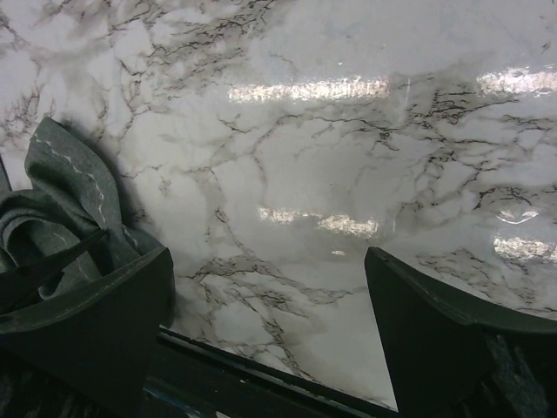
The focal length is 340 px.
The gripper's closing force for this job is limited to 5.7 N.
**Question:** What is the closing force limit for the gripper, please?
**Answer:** 5.7 N

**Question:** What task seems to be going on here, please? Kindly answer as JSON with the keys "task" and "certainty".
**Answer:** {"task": "manipulating a grey cloth on a marble-patterned surface, perhaps to pick it up, fold it or wipe with it", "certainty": "low, as a single photo does not show which"}

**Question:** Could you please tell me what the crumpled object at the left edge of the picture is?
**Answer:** A grey cloth

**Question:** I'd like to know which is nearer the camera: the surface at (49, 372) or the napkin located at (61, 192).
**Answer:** The surface at (49, 372)

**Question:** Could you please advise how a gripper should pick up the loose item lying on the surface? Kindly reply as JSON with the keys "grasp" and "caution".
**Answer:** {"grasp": "pinch a raised fold between the jaws and lift gently", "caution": "avoid pressing the jaws hard into the surface beneath"}

